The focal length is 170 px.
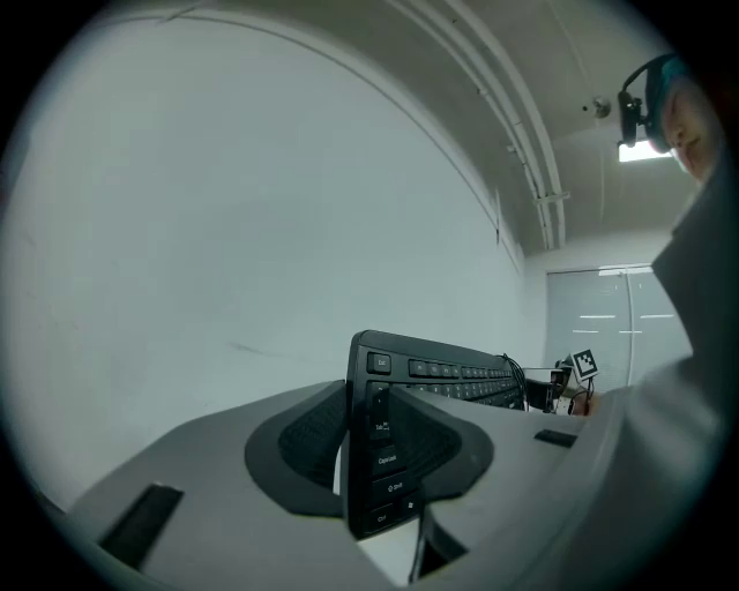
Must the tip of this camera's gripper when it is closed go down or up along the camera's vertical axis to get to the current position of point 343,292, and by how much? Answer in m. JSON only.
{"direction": "up", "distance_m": 0.062}

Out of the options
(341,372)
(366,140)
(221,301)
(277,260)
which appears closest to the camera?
(221,301)

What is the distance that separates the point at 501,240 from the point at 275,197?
6.164 ft

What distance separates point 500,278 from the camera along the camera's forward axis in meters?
1.316

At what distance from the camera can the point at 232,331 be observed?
30.9 centimetres

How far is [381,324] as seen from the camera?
0.533m

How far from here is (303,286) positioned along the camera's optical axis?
15.94 inches

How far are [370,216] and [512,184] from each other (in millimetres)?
3055

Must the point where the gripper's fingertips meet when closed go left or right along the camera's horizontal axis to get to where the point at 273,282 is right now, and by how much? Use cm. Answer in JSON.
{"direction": "left", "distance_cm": 23.2}

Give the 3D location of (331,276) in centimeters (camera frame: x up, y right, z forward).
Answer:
(5.1, -10.4, 44.8)

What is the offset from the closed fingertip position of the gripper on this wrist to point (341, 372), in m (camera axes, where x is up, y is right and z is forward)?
(-0.154, -0.090, 0.336)

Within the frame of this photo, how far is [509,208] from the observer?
6.327 ft

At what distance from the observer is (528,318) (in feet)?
6.716

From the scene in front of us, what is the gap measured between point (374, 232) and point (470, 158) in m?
1.604

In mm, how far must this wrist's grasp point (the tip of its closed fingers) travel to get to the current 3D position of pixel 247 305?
355

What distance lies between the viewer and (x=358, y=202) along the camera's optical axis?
1.658ft

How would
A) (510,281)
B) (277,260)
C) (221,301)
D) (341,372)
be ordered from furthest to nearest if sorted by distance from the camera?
(510,281), (341,372), (277,260), (221,301)

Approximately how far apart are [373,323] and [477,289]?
79.9 cm

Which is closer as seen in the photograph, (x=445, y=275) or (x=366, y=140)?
(x=366, y=140)

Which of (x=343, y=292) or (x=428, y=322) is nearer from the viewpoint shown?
(x=343, y=292)

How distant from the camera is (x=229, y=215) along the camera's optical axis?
0.307m

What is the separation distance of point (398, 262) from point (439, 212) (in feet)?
1.353

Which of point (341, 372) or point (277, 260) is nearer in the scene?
point (277, 260)

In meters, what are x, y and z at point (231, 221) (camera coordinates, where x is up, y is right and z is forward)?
(0.168, -0.313, 0.311)

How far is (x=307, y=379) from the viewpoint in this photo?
39.3 cm

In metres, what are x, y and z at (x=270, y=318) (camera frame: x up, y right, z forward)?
(-0.050, -0.226, 0.358)

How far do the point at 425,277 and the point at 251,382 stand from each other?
651 millimetres
